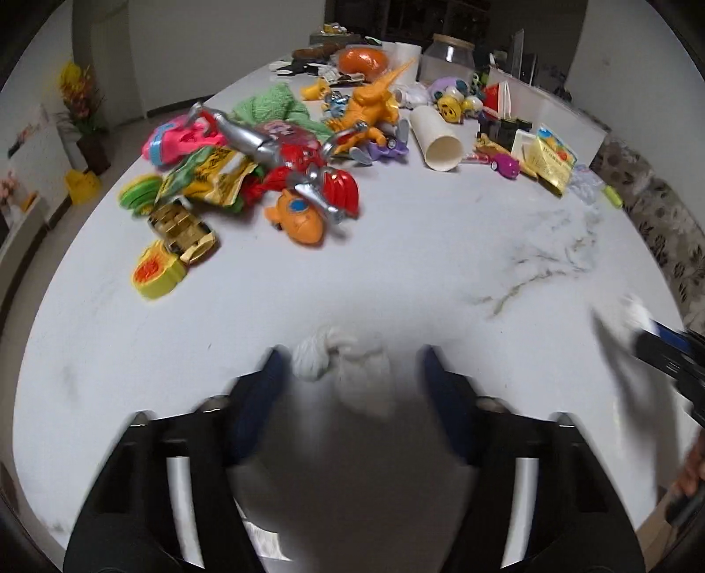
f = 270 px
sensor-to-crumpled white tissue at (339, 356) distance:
12.7 centimetres
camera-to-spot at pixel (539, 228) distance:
20.7 centimetres
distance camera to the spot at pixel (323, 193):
16.1 centimetres
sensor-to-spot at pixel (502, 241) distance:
18.7 centimetres
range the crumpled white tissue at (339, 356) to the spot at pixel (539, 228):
21.7 centimetres
